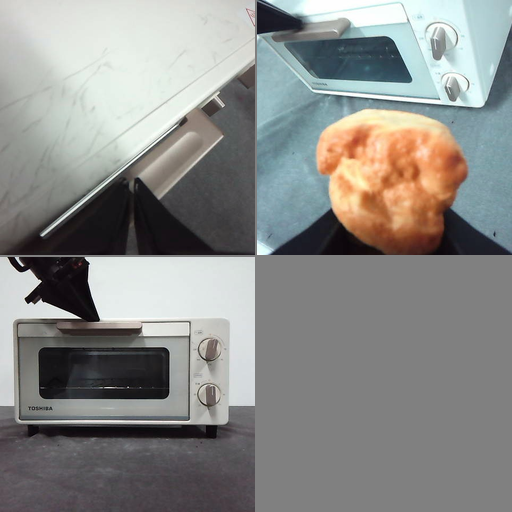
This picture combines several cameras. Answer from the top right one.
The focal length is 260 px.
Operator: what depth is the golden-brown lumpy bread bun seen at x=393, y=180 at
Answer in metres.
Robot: 0.076 metres
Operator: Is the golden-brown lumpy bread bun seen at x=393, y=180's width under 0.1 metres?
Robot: yep
